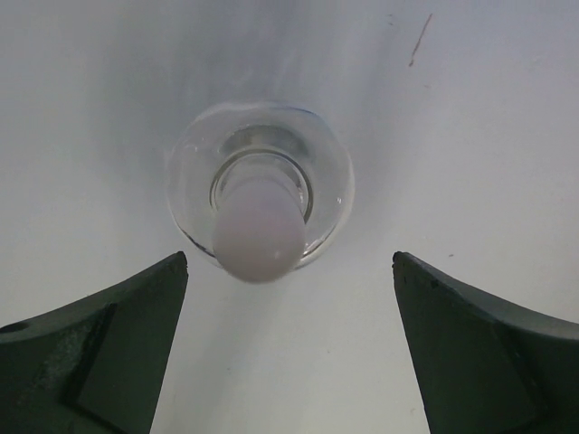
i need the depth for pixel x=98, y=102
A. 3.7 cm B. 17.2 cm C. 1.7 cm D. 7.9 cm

B

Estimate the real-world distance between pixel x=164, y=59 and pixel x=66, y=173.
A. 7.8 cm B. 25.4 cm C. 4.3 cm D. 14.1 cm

A

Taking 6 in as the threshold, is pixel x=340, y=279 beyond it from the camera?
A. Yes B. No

A

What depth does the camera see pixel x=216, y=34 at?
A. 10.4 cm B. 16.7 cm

B

